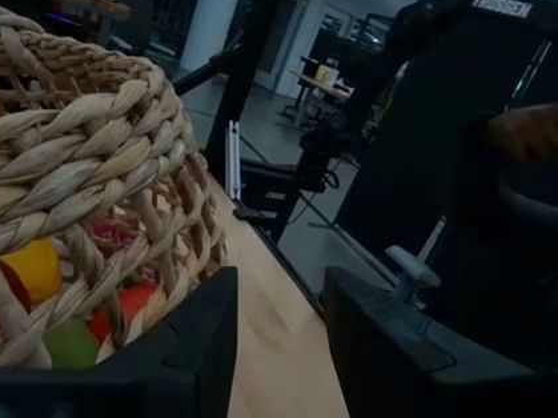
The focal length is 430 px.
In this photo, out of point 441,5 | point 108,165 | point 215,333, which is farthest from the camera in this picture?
point 441,5

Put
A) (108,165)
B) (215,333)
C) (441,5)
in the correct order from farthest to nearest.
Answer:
(441,5)
(108,165)
(215,333)

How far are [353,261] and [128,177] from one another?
3.05 meters

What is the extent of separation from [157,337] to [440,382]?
4.1 centimetres

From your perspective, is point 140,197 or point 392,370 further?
point 140,197

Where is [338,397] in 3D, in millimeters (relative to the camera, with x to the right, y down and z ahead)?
(55, 177, 406)

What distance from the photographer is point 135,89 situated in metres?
0.12

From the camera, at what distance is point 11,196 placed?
89mm

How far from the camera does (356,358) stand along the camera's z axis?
85mm

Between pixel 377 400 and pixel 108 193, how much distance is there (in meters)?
0.08

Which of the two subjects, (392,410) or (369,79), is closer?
(392,410)

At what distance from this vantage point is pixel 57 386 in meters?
0.03

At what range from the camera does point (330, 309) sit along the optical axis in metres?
0.10

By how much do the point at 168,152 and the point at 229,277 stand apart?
0.05 metres

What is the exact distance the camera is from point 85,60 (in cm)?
22.3

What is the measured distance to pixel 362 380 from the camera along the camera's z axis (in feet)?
0.27

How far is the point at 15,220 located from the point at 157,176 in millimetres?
43

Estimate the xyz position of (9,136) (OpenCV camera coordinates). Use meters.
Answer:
(-0.058, -0.016, 0.088)

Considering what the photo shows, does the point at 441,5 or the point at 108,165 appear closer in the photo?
the point at 108,165

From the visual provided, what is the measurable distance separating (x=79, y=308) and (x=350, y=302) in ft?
0.21

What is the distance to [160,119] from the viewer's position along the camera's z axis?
127mm

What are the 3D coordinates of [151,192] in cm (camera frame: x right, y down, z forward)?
(-3.8, -0.5, 12.6)

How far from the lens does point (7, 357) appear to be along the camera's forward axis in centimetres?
8.5
